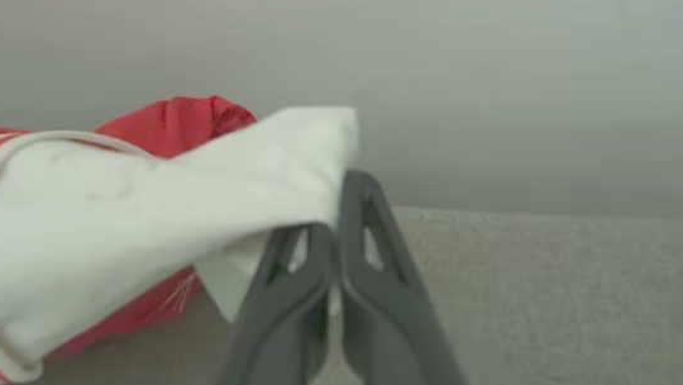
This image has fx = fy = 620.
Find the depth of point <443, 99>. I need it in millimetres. Approx. 379 millimetres.
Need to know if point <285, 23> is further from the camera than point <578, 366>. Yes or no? Yes.
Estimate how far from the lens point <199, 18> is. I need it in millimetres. Approx. 337 millimetres.
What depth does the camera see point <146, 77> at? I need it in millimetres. Approx. 372 millimetres.
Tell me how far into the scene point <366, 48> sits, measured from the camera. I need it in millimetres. Approx. 349 millimetres.
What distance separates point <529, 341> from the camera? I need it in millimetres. Approx. 212 millimetres.
